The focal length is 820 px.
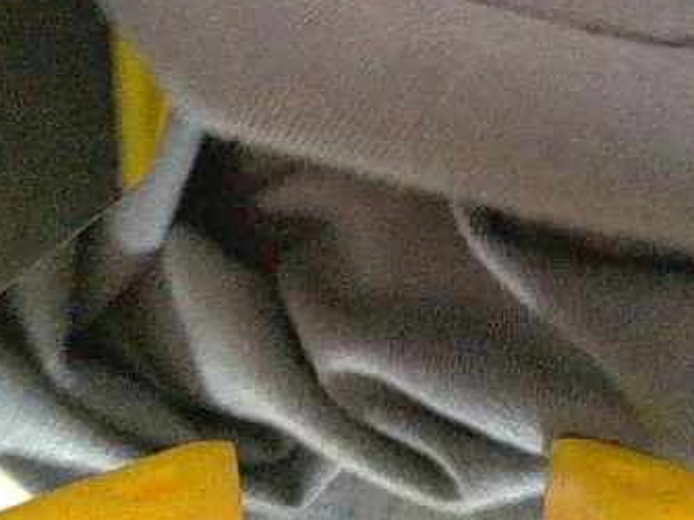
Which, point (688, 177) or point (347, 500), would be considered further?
point (347, 500)

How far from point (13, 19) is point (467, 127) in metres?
0.046

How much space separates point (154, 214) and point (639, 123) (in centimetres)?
7.3

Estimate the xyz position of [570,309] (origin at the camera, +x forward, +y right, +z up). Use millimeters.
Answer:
(93, 26, -6)

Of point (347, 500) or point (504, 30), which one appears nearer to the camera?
point (504, 30)

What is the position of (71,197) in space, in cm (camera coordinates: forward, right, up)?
(10.0, -3.4, 0.8)

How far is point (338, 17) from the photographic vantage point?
0.072 metres

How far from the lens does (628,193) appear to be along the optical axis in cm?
6.9

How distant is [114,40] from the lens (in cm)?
9.2

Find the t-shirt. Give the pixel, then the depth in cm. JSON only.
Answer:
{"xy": [554, 90], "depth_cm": 6.9}

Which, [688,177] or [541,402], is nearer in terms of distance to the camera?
[688,177]

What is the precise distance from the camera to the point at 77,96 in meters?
0.092

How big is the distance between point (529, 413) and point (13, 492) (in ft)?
0.486

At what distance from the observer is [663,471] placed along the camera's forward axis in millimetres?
82

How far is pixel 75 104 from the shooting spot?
0.092 meters

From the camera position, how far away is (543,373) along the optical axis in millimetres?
100

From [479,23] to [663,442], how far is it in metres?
0.051

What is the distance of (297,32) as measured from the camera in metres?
0.073
